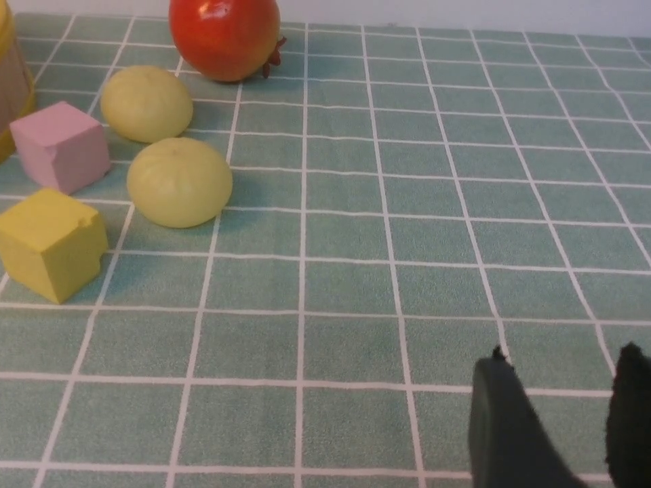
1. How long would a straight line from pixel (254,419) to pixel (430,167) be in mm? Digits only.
217
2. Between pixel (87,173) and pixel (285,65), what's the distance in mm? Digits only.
203
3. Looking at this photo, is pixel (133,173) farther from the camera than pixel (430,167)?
no
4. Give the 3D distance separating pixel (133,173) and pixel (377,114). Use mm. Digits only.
194
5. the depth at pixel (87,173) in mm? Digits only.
361
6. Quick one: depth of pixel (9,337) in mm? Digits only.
280
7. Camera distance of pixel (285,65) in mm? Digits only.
499
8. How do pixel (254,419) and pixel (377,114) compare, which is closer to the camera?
pixel (254,419)
